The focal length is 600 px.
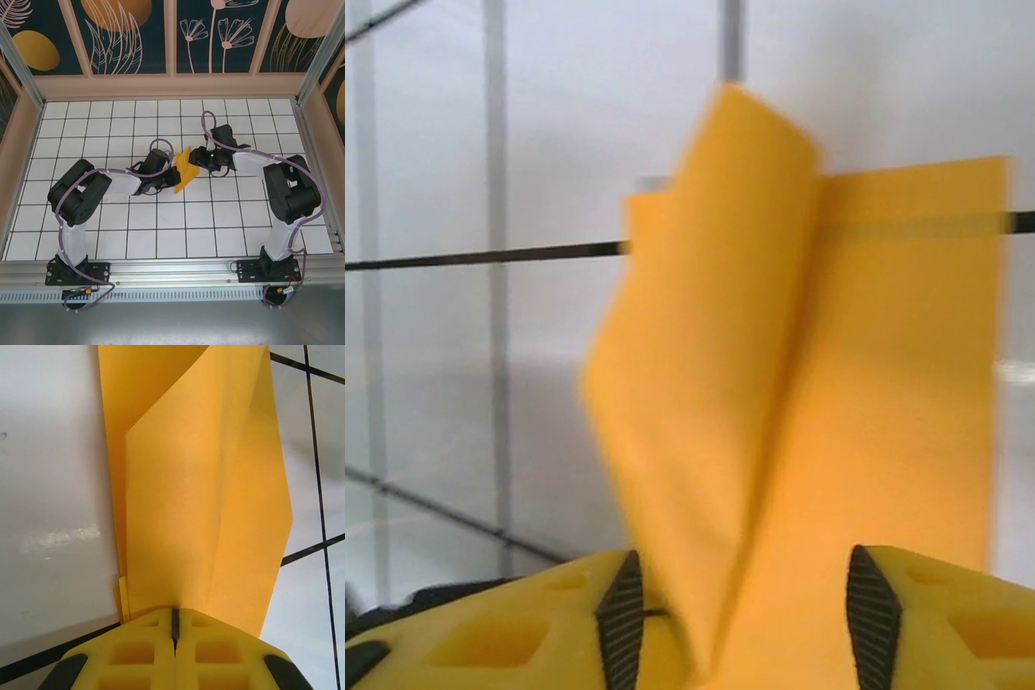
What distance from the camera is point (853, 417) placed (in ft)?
0.42

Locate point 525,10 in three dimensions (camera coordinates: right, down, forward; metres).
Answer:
(-0.051, -0.105, 0.193)

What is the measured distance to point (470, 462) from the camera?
0.23 meters

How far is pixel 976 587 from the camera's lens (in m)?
0.07

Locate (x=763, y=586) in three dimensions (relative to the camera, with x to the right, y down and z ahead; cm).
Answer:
(1.8, 5.9, 14.5)

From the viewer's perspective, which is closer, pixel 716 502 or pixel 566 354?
pixel 716 502

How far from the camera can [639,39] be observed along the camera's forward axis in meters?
0.16

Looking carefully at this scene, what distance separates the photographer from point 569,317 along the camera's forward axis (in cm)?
18.8

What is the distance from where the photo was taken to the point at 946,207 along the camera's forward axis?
11.3 centimetres

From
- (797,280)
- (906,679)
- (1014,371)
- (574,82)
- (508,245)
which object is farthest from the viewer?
(508,245)

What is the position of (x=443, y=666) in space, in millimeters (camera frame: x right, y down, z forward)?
(-25, 33, 62)

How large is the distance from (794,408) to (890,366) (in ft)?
0.08

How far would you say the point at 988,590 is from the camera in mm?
70

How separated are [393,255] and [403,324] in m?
0.03

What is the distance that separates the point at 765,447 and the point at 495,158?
138 mm

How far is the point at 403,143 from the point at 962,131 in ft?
0.72

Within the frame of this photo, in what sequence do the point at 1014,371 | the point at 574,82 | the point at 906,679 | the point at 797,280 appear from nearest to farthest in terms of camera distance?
the point at 906,679 < the point at 1014,371 < the point at 797,280 < the point at 574,82

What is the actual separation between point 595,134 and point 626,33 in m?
0.03

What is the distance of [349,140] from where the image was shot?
279mm

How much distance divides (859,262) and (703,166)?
0.04 m

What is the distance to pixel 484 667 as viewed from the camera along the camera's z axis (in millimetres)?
61

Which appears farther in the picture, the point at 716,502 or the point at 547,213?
the point at 547,213

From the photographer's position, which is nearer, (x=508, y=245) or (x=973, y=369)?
(x=973, y=369)
